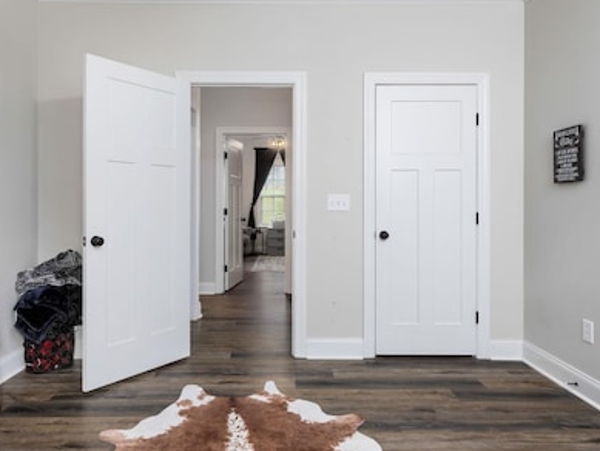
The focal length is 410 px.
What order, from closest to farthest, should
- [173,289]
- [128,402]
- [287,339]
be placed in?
[128,402] < [173,289] < [287,339]

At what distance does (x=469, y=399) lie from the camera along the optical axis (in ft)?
8.36

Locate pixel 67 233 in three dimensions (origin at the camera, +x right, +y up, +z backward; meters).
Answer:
(-1.72, -0.06, -2.95)

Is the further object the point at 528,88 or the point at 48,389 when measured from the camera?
the point at 528,88

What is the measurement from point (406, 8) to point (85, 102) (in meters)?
2.33

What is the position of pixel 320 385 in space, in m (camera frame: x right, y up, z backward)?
(0.12, -1.00, -2.68)

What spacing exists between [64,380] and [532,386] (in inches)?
117

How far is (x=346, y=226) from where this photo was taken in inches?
123

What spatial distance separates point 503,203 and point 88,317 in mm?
2949

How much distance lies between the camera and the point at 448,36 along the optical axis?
3067 mm

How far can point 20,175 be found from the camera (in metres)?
2.73

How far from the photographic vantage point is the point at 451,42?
121 inches

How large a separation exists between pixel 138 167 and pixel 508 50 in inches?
110

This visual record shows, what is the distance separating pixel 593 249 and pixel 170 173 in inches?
106

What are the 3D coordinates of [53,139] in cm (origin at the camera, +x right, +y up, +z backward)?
(-182, 63, -291)

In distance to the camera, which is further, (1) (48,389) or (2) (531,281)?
(2) (531,281)

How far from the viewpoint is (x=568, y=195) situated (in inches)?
106

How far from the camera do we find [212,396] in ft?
8.12

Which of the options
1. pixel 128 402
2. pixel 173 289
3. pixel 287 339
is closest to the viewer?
pixel 128 402

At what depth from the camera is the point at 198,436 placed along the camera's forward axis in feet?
6.63

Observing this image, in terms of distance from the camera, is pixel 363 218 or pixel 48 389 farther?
pixel 363 218

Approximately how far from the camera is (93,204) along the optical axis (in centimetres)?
245

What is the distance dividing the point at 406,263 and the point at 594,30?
181 centimetres
